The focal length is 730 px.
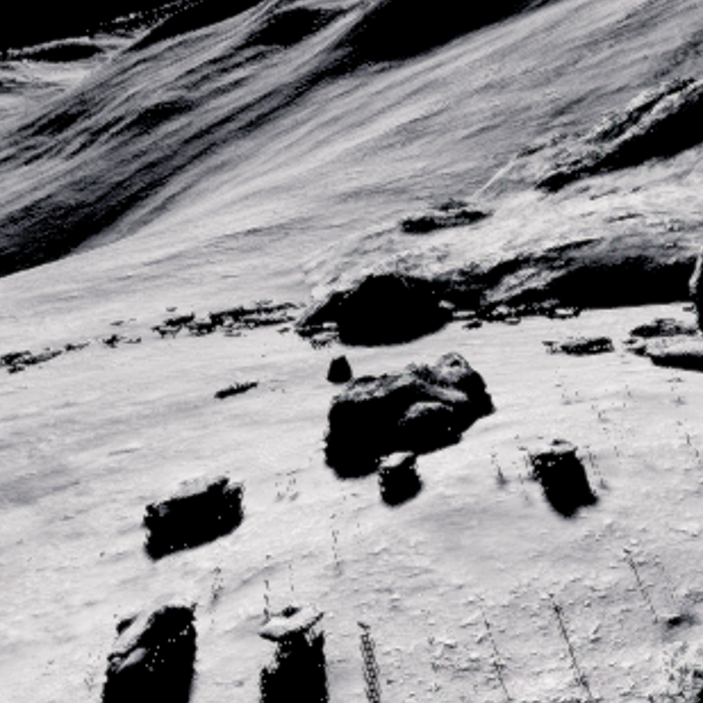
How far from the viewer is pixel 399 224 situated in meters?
39.6

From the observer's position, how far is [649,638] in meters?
5.26

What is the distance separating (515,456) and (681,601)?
3.36 metres

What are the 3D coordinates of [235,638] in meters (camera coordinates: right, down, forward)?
(-1.09, 2.76, 6.89)

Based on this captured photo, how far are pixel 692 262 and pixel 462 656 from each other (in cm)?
1957

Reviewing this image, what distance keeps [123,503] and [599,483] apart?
846 cm

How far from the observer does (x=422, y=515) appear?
7874 millimetres

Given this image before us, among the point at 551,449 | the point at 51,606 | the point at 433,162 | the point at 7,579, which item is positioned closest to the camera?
the point at 551,449

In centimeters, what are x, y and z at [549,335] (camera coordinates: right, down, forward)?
(507, -37, 1819)

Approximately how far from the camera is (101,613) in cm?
887

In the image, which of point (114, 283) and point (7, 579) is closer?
point (7, 579)

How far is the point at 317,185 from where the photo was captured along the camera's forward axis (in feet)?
223

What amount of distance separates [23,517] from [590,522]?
428 inches

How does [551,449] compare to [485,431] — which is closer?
[551,449]

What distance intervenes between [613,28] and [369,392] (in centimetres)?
8510

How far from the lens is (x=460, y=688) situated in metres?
5.43

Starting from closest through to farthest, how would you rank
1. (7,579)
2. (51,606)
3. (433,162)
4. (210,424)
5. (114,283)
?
(51,606), (7,579), (210,424), (114,283), (433,162)

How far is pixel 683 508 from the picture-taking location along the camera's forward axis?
22.3ft

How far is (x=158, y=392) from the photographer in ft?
68.3

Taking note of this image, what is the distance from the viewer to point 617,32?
3138 inches

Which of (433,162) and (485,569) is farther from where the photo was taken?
(433,162)

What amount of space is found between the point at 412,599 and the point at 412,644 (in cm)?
60

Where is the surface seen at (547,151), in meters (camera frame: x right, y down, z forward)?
(11.68, -11.51, 43.56)
